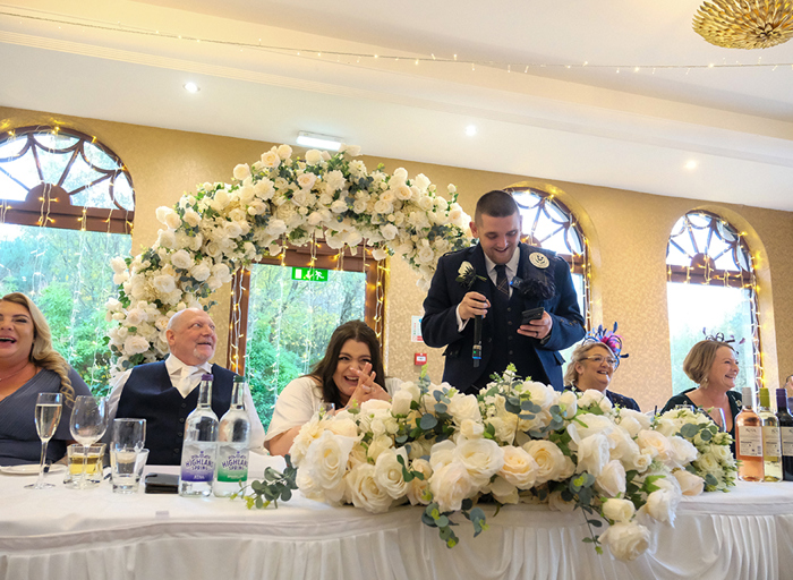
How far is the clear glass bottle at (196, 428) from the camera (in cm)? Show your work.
Opposite edges: (206, 374), (195, 495)
Actual size ≈ 23.3 cm
Size in pixels = √((206 − 195)² + (495 − 374)²) = 121 px
Focal length ≈ 650 px
Depth = focal length × actual size ÷ size in pixels = 650 × 23.3 ÷ 121 = 125.2 cm
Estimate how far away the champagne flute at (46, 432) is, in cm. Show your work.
Opposite edges: (49, 392), (38, 489)
Actual size ≈ 21.7 cm
Size in pixels = √((49 − 38)² + (489 − 392)²) = 98 px
Depth = focal length × actual size ÷ size in pixels = 650 × 21.7 ÷ 98 = 143.9 cm
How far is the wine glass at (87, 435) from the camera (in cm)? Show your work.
Opposite edges: (83, 395), (83, 488)
Actual size ≈ 20.0 cm
Size in pixels = 488 − 395 = 93 px
Depth = focal length × actual size ÷ size in pixels = 650 × 20.0 ÷ 93 = 139.8 cm
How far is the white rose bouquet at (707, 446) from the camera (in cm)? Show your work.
Opposite edges: (681, 406), (729, 490)
Actual size ≈ 21.6 cm
Size in pixels = √((729 − 681)² + (490 − 406)²) = 97 px
Depth = focal length × actual size ÷ size in pixels = 650 × 21.6 ÷ 97 = 144.7 cm
